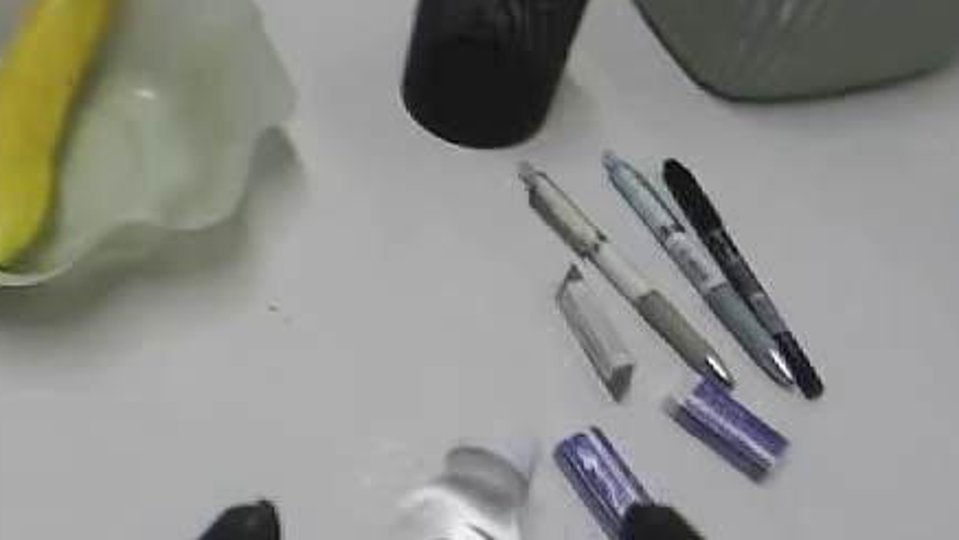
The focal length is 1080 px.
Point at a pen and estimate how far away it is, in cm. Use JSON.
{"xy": [551, 205], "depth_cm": 51.2}
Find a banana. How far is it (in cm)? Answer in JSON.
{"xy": [12, 172], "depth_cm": 43.5}
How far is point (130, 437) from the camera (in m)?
0.408
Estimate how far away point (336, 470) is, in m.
0.413
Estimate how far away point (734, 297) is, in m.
0.493
